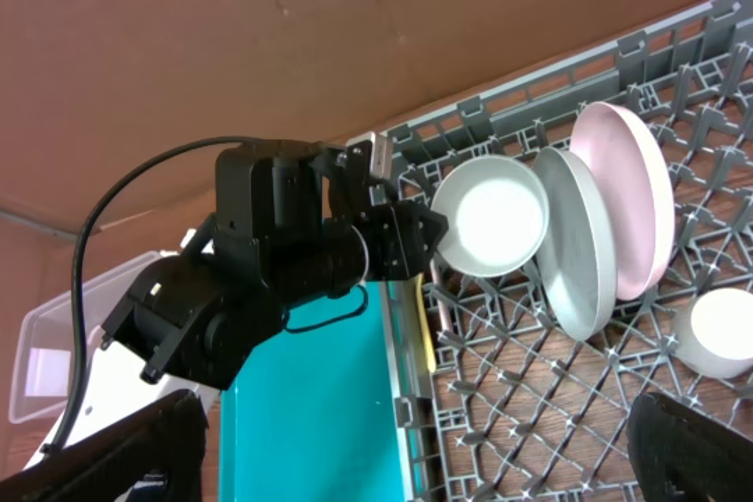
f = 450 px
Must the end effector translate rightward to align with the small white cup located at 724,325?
Yes.
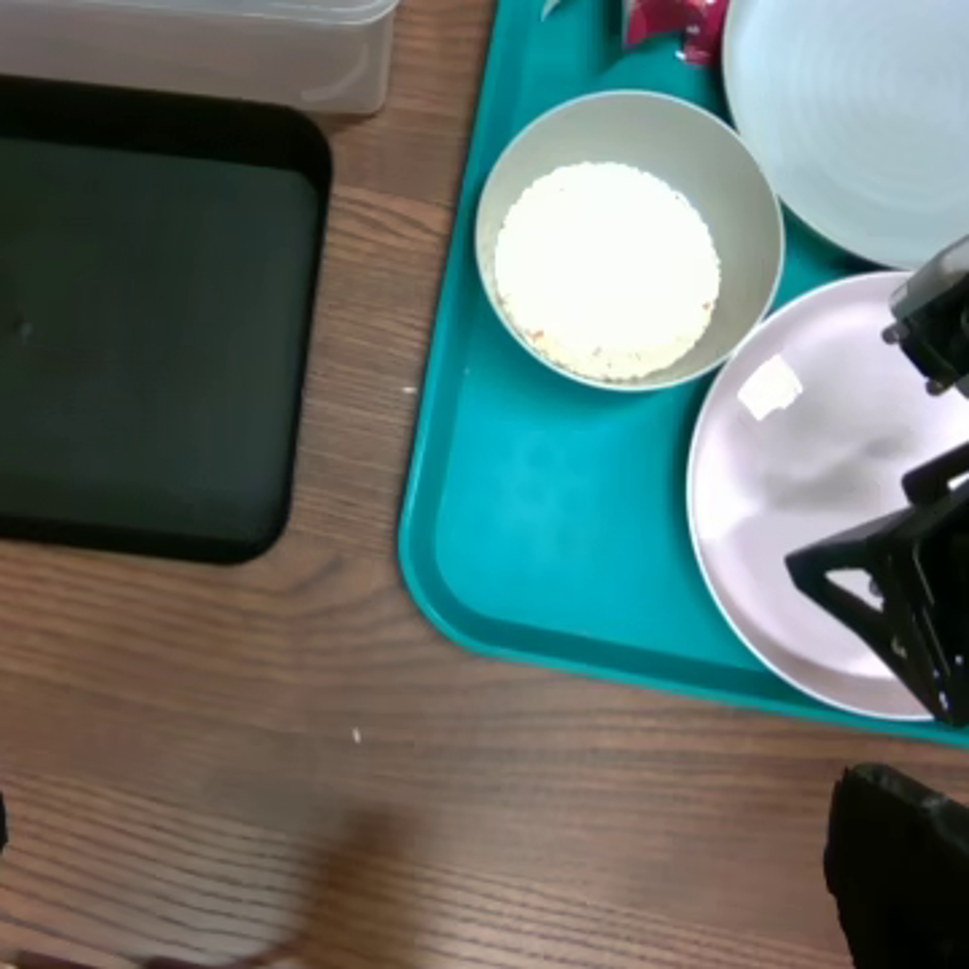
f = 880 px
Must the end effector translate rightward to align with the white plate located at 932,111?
Yes.
